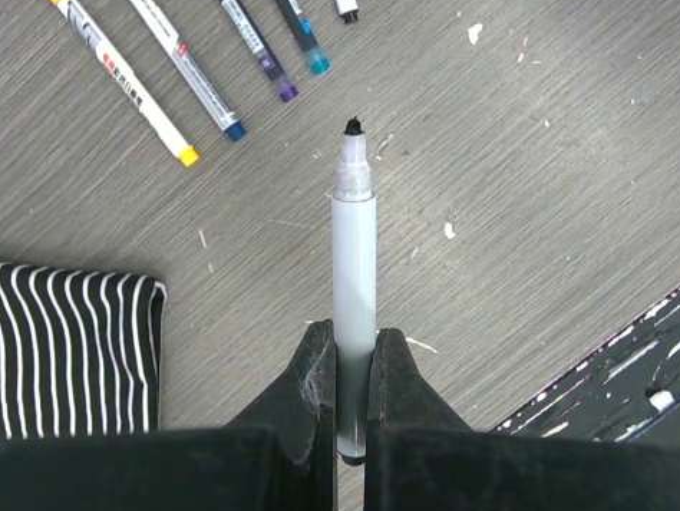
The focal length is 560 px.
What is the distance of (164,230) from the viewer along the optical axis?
0.314 meters

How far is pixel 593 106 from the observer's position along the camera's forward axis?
307mm

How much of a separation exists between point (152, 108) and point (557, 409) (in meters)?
0.290

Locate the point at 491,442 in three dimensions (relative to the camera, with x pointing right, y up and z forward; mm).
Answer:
(10, -13, 38)

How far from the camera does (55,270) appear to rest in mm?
303

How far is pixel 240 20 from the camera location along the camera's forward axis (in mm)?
287

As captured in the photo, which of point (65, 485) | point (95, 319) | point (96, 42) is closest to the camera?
point (65, 485)

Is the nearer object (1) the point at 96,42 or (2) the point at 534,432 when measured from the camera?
(1) the point at 96,42

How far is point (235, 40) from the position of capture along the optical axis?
0.974 ft

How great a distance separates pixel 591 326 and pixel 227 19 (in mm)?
268

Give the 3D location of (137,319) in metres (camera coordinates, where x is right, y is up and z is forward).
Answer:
(-0.109, -0.034, 0.304)

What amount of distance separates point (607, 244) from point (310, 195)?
174 millimetres

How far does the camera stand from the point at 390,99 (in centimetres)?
30.4

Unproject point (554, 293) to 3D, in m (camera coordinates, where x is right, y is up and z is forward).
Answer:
(0.126, -0.022, 0.326)

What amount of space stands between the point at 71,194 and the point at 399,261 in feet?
0.605

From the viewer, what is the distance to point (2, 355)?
0.317 meters

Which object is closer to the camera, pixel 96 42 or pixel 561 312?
pixel 96 42

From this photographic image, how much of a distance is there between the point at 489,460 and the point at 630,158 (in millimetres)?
322

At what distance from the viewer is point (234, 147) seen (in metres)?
0.307

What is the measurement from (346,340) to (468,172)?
212mm

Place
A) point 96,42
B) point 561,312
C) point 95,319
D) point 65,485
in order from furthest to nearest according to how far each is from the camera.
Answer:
point 561,312 > point 95,319 > point 96,42 > point 65,485

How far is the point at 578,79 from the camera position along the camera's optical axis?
0.304m
